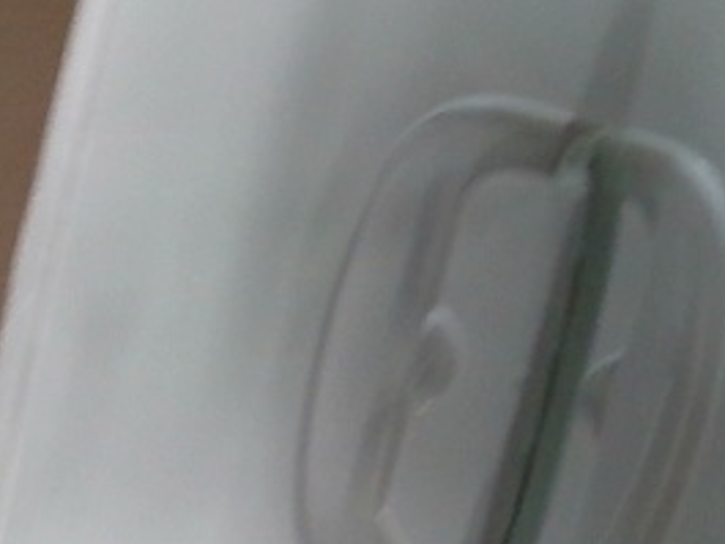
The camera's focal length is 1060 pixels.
How far off is the surface at (x=679, y=288) from the lid handle at (x=564, y=362)? Answer: 3.3 cm
Report the depth value at the surface at (x=58, y=250). Answer: 23.0 cm
Between the surface at (x=627, y=203) and the surface at (x=58, y=250), what's the distance? Answer: 13.2 cm
